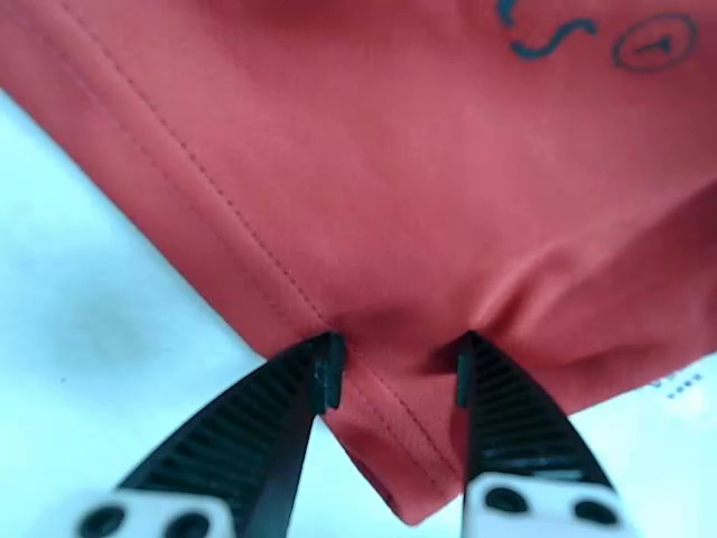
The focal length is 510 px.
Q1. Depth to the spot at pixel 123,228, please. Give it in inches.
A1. About 4.8 inches

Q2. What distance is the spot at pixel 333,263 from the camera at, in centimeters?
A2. About 12.8 centimeters

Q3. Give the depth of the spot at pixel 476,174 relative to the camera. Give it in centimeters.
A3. About 12.4 centimeters

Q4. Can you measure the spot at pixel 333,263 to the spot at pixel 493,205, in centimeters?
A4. About 4.2 centimeters

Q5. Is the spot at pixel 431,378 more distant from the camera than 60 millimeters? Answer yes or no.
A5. Yes

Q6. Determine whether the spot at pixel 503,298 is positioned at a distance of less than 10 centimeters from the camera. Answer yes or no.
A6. No

